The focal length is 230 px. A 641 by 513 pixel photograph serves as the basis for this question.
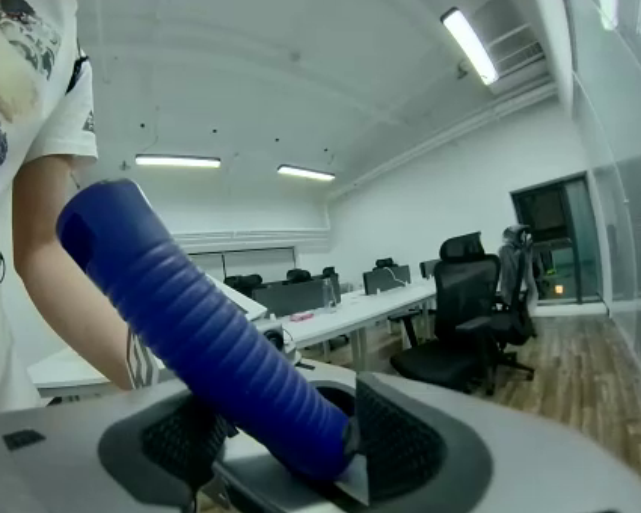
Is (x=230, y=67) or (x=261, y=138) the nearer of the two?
(x=230, y=67)

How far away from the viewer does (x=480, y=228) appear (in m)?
3.29

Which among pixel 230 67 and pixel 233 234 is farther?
pixel 233 234

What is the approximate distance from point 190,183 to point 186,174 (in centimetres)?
20.6

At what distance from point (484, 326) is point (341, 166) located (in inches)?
187.60

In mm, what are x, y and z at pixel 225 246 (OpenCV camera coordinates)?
(-1897, -206, 4304)

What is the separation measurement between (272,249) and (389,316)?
13.391 ft

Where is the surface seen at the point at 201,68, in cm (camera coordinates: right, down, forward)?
(-127.8, -218.0, 196.2)

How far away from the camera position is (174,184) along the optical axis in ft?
12.09

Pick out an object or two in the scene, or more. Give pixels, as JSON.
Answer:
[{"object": "grip", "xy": [199, 323]}]

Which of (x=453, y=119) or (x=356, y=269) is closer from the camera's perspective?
(x=453, y=119)

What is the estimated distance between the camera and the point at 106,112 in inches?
75.98

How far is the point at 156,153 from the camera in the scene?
311.1cm

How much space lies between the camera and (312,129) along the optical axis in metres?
3.64

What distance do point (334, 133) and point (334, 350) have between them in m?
3.60

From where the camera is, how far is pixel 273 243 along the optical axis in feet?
16.45

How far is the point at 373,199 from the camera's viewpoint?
4.78m

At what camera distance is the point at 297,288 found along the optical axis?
69.29 inches
